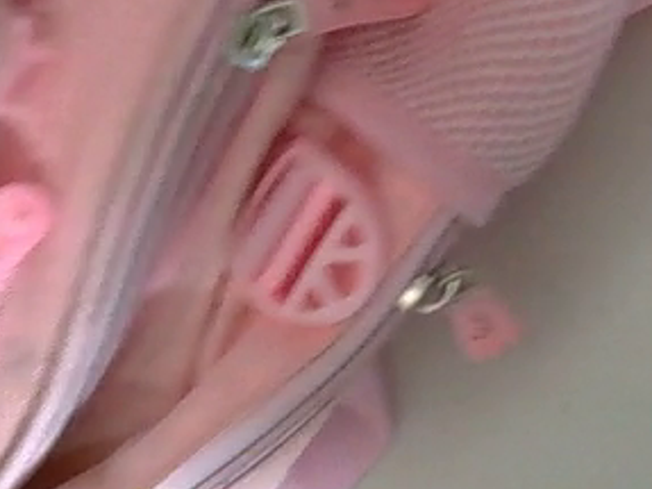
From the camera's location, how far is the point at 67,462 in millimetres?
227

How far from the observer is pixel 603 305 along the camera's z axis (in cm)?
20.9

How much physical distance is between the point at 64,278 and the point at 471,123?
0.093 m

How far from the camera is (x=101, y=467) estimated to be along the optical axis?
0.217m

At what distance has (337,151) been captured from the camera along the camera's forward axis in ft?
0.612

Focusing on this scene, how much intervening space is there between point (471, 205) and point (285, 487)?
118mm

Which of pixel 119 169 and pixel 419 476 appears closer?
pixel 119 169

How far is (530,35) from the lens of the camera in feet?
0.512

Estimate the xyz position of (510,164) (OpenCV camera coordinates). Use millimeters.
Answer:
(35, -15, 168)

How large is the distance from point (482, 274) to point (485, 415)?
0.117 ft

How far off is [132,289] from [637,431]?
0.119 meters

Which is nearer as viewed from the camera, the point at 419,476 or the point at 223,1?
the point at 223,1

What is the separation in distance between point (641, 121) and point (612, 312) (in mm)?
47

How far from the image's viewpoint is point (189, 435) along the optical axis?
197 mm

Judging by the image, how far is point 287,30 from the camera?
175mm

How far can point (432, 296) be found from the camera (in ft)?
0.595

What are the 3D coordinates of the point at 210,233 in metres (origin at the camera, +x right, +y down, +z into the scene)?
(-0.024, -0.003, 0.197)

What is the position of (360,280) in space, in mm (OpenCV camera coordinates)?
(7, 7, 178)

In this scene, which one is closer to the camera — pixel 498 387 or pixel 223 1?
pixel 223 1

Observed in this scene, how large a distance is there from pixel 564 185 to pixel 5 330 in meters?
0.134

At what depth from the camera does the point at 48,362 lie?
0.203 meters
